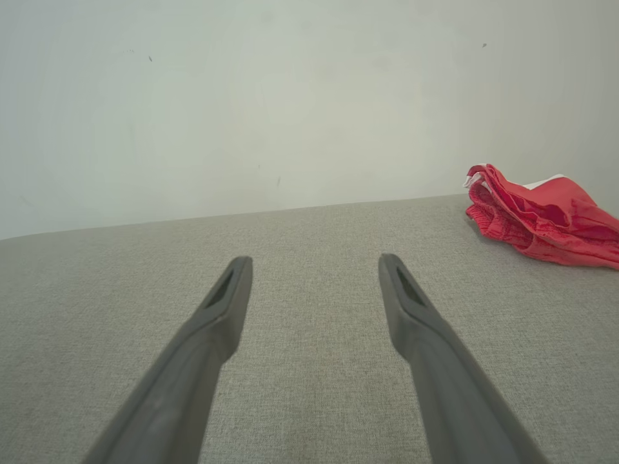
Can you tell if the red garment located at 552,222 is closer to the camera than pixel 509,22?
Yes.
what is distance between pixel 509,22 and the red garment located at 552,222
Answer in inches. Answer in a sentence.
Pixel 509,22 and the red garment located at 552,222 sit about 16.4 inches from each other.
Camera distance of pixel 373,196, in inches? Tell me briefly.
Judging by eye, pixel 373,196 is 25.4 inches from the camera.
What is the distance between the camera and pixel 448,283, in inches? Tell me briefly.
The depth at pixel 448,283 is 10.9 inches.
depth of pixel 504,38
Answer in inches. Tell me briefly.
From the lens, pixel 504,38 is about 20.2 inches away.
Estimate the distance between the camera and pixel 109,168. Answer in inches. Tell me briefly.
The image puts pixel 109,168 at a depth of 26.7 inches.
